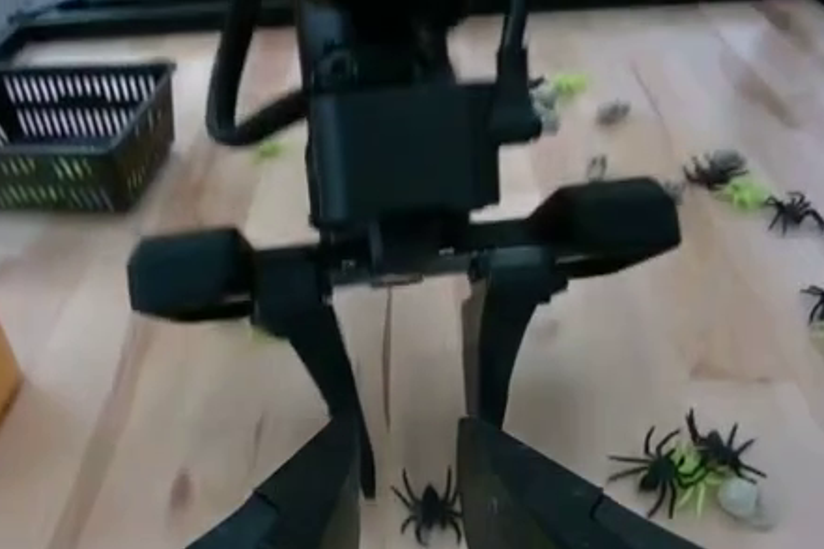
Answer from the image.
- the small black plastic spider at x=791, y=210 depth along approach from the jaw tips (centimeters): 23.7
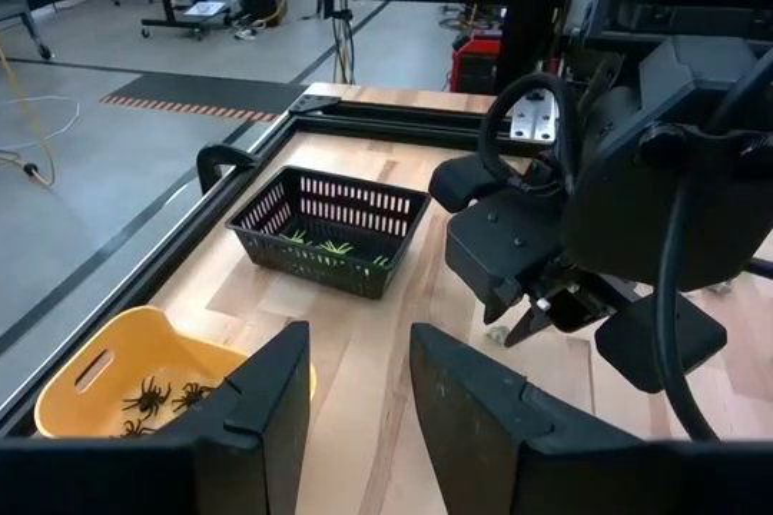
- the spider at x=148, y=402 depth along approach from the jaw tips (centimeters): 17.6
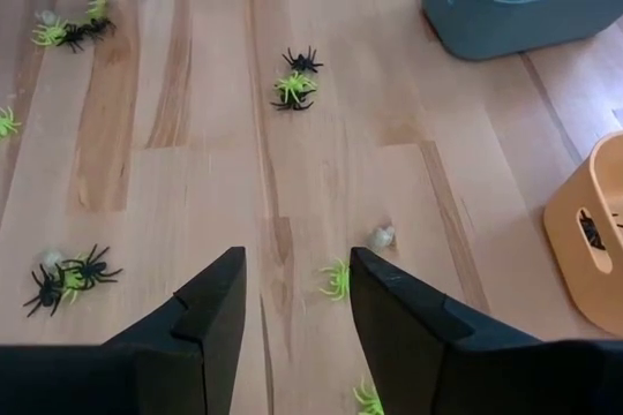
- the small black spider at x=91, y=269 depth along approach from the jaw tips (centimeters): 10.9
